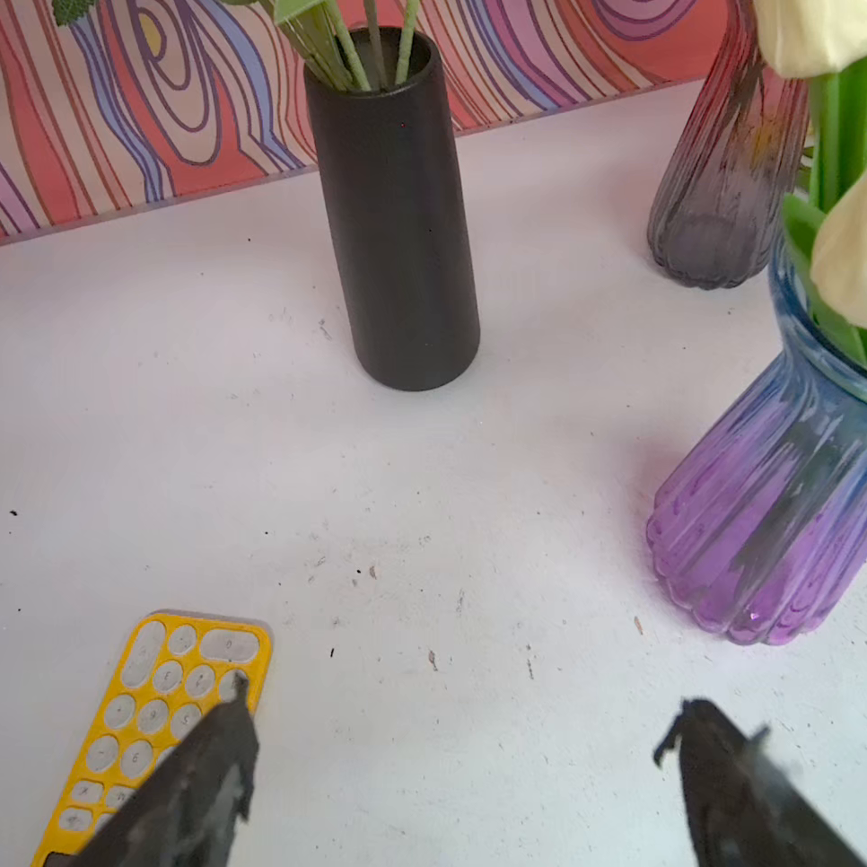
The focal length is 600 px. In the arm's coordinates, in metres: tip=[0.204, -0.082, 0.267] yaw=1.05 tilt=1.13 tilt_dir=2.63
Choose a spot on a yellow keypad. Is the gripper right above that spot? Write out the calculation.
Yellow keypad: pixel (160, 710)
Going straight down, the gripper lands at: (470, 845)
Error right in the image ≈ -0.173 m
Error up in the image ≈ 0.059 m
Image right, in the arm's axes = (cos(yaw), sin(yaw)) = (cos(1.05), sin(1.05)) = (0.498, 0.867)
Image up, in the arm's axes = (-sin(yaw), cos(yaw)) = (-0.867, 0.498)
Move = error right * image right + error up * image up = -0.173 * (0.498, 0.867) + 0.059 * (-0.867, 0.498) = (-0.137, -0.121) m
Goal = tip + move = (0.204, -0.082) + (-0.137, -0.121) = (0.067, -0.203) m
Distance to move = sqrt((-0.137)^2 + (-0.121)^2) = 0.183 m
Lined up (within 0.02 m)? 0.183 >= 0.02, so no
